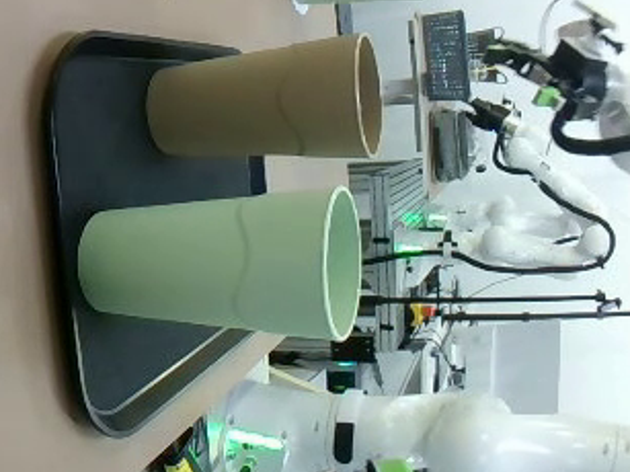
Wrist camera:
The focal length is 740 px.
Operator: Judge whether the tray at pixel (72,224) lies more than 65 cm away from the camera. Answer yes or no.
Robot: no
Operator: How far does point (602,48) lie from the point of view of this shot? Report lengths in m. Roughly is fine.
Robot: 0.91 m
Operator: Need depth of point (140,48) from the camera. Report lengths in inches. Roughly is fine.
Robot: 19 in
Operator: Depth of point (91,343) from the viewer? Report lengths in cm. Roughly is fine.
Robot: 45 cm
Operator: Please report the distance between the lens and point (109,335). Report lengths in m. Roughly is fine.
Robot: 0.47 m
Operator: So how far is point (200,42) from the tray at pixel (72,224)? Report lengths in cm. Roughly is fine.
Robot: 25 cm
